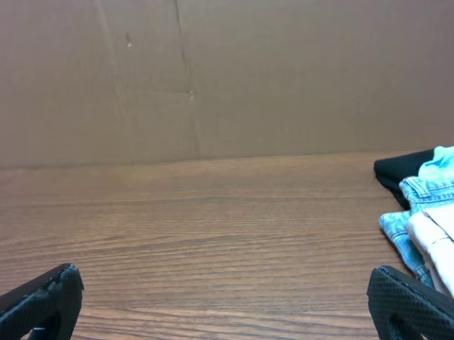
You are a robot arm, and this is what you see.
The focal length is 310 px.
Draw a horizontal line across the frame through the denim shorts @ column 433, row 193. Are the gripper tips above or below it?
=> below
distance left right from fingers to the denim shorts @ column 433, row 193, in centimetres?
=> 25.0 centimeters right
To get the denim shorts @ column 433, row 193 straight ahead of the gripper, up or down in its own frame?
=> down
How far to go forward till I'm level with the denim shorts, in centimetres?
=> 25.1 centimeters
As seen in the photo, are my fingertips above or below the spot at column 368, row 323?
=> above
